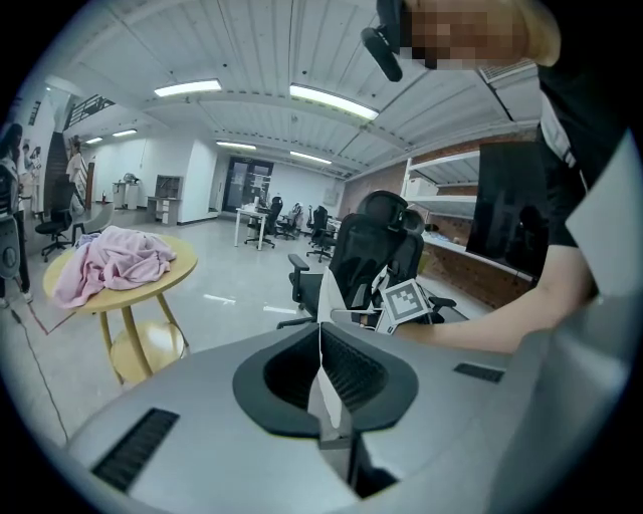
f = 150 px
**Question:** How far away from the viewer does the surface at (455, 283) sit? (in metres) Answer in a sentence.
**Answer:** The surface at (455, 283) sits about 1.4 meters away.

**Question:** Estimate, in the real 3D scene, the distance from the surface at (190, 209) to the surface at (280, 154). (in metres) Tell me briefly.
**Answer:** Roughly 3.2 meters.

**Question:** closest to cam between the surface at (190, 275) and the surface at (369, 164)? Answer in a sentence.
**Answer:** That would be the surface at (190, 275).

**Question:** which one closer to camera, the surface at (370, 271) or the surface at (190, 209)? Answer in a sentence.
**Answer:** The surface at (370, 271) sits closer.

